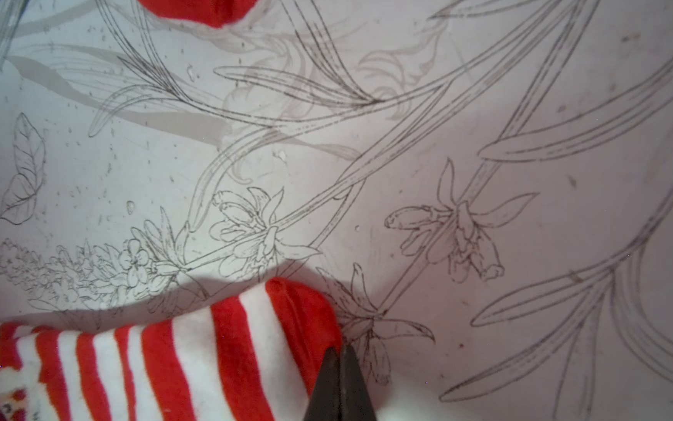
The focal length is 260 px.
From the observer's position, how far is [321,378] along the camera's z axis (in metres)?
0.08

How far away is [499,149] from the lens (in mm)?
83

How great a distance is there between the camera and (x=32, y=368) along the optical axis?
156mm

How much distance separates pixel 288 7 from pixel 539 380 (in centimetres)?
15.1

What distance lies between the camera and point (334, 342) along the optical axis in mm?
97

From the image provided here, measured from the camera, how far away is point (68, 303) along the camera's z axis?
0.15 meters

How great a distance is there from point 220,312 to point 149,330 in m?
0.04

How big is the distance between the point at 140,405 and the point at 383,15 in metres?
0.20

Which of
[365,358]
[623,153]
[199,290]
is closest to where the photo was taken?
[623,153]

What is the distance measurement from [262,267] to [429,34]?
10.2 cm

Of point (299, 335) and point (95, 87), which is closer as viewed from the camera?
point (299, 335)

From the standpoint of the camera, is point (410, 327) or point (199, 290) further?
point (199, 290)

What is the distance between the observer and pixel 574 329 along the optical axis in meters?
0.08

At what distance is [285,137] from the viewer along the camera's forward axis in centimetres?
10.4

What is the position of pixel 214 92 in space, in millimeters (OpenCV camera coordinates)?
(-52, -47, 112)

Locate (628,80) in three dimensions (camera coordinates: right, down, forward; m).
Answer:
(0.082, -0.034, 0.073)

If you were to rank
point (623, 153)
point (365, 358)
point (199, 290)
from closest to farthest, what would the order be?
point (623, 153) < point (365, 358) < point (199, 290)

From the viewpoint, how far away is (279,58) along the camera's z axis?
10.3cm

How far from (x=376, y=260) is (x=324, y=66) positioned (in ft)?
0.23

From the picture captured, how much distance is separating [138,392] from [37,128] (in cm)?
14.7

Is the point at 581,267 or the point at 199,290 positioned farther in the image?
the point at 199,290

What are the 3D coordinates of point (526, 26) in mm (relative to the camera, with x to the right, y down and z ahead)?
(57, -52, 79)

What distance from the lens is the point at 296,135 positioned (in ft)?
0.34
